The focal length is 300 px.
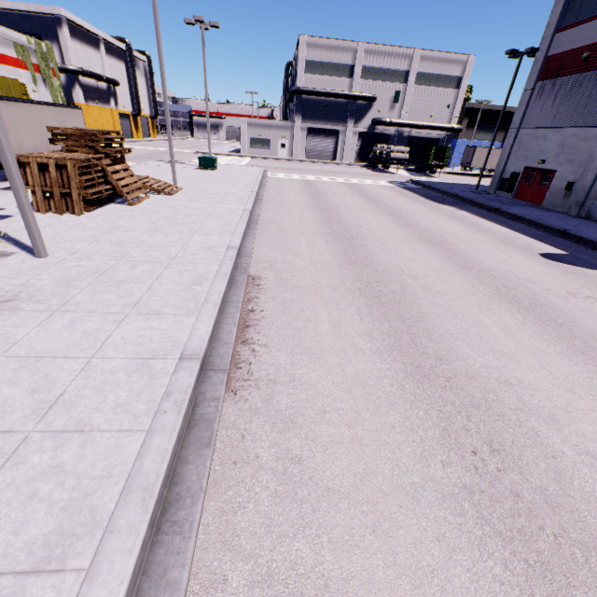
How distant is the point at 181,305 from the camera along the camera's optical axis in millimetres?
5875

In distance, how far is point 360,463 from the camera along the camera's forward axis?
11.7ft

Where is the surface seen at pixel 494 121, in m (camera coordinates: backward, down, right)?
(-55.72, -33.00, 36.65)

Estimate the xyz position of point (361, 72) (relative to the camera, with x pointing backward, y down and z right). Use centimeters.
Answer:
(-4241, -3214, 895)

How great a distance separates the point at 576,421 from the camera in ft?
14.4

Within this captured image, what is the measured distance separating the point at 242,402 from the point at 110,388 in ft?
5.66

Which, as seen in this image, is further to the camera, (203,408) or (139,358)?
(139,358)

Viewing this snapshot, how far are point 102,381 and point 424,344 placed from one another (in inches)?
212

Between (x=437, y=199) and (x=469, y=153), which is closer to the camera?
(x=437, y=199)

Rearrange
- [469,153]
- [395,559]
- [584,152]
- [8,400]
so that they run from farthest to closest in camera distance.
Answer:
[469,153] → [584,152] → [8,400] → [395,559]

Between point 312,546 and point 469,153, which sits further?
point 469,153

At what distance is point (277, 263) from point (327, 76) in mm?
45443

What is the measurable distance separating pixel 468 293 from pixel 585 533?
580 cm

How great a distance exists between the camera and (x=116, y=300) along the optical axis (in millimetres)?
5844

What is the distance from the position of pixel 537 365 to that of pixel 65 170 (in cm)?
1456

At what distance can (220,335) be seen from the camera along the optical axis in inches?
214

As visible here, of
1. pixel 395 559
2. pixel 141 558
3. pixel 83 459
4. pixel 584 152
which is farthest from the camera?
pixel 584 152

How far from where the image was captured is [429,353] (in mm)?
5559

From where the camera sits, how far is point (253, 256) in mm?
9242

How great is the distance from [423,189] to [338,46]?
29.1 m

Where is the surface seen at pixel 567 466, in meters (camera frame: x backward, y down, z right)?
(-3.72, 2.10, 3.35)

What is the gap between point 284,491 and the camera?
3.21 m

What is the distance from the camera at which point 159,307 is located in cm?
575
